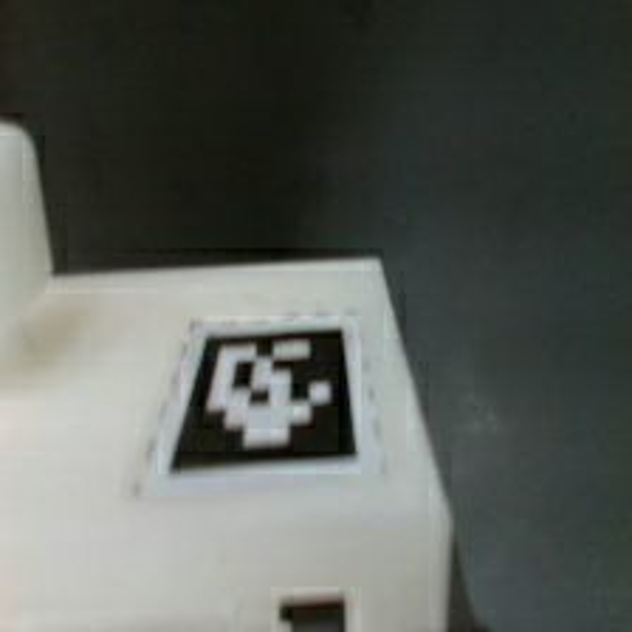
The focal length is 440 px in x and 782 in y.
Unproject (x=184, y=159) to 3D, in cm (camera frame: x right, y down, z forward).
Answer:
(-3.9, -2.4, 12.7)

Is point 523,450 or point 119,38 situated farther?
point 523,450

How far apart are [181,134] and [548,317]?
0.377 ft

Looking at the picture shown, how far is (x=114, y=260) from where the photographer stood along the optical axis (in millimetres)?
133

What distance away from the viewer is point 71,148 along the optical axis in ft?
0.41

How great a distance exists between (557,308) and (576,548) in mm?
54

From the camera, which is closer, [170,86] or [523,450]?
[170,86]

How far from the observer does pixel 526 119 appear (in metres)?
0.13

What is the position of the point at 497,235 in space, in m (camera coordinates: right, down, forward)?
(0.053, -0.013, 0.134)

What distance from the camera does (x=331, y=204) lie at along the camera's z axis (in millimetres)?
131

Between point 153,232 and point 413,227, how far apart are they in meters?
0.08

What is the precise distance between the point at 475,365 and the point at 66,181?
12.7cm

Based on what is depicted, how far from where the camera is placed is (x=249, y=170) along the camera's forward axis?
12.8 cm

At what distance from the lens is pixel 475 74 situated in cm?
12.4

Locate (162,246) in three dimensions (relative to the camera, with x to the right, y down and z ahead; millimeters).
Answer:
(-47, -11, 132)

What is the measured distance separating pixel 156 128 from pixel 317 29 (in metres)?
0.05

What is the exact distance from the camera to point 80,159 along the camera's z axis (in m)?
0.13

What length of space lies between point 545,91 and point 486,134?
0.056ft

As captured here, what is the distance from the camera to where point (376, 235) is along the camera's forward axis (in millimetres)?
133

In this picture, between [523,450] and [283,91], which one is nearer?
[283,91]

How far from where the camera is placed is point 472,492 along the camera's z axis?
15.3cm
